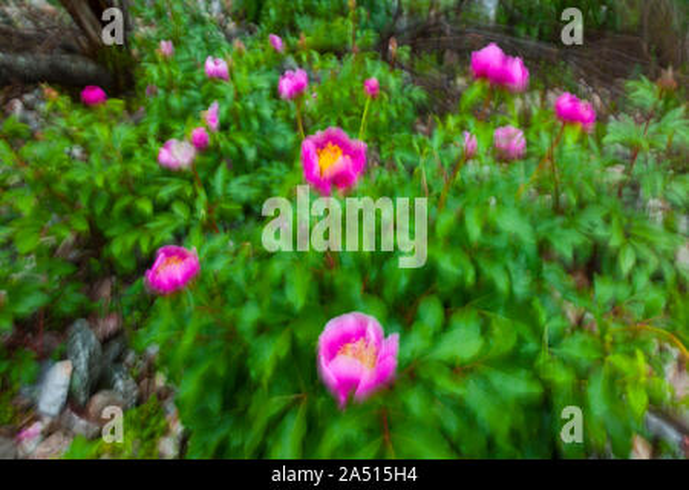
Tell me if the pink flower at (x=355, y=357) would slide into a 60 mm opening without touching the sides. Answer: no
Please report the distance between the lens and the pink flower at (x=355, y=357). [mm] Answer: 547
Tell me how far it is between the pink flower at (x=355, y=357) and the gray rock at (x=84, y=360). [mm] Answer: 509
